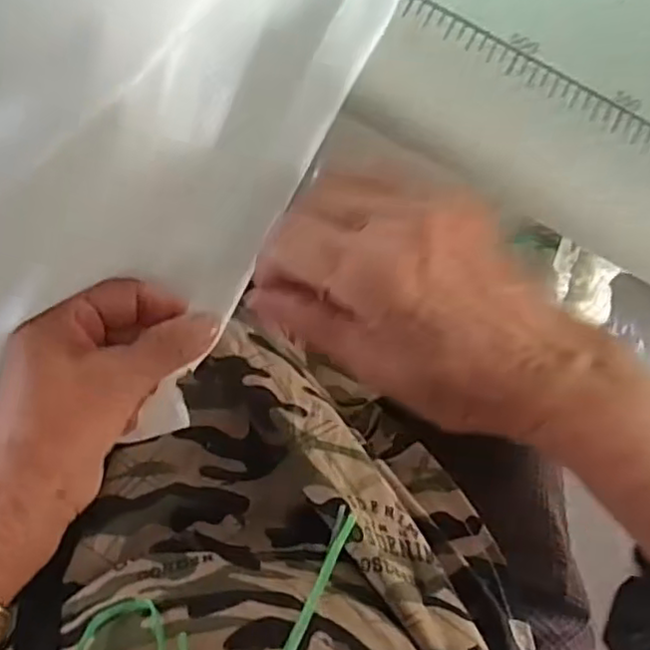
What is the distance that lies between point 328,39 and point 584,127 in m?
0.114

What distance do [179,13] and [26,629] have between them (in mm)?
292

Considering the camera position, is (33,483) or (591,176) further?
(591,176)

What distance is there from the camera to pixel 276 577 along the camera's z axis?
0.341m

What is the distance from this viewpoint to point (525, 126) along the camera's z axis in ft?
0.991

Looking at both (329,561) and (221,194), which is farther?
(329,561)

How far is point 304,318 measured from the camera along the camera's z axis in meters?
0.256

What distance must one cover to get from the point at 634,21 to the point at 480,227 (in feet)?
0.454

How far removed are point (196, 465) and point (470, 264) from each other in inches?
10.07

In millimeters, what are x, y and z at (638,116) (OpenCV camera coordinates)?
(130, -85, 308)

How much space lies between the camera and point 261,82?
0.932ft

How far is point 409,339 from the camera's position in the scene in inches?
9.08

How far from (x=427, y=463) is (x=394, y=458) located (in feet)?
0.088

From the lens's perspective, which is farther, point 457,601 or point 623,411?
point 457,601

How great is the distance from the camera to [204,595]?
0.318 m

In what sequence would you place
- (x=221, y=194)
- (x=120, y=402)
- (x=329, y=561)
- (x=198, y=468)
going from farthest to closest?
(x=198, y=468)
(x=329, y=561)
(x=221, y=194)
(x=120, y=402)

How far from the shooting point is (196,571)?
339 millimetres

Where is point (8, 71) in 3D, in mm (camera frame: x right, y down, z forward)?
(-104, -81, 219)

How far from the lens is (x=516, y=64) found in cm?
30.6

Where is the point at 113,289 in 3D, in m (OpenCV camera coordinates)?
(-0.090, -0.014, 0.277)

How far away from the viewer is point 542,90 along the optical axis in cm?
30.5

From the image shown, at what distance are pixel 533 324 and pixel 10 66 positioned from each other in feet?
0.647

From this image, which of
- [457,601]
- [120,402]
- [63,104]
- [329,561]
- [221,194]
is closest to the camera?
[63,104]
